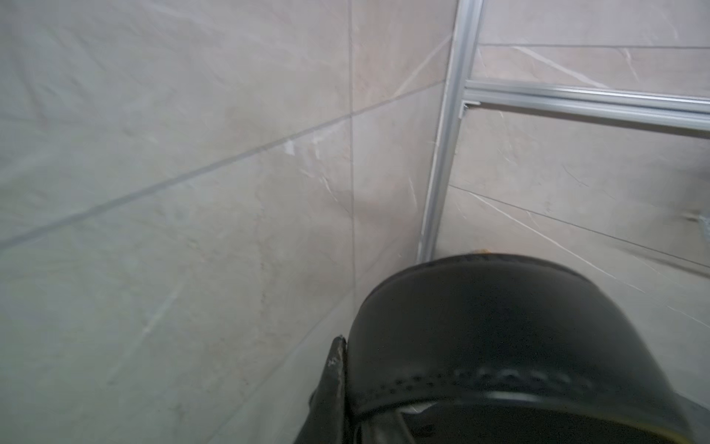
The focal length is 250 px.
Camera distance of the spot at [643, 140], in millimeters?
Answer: 349
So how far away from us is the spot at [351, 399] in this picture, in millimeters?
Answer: 63
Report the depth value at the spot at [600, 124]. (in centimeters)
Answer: 36.9
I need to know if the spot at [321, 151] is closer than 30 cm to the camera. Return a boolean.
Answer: True
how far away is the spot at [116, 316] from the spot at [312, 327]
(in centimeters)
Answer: 22.7
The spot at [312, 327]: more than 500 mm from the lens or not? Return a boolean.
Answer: False
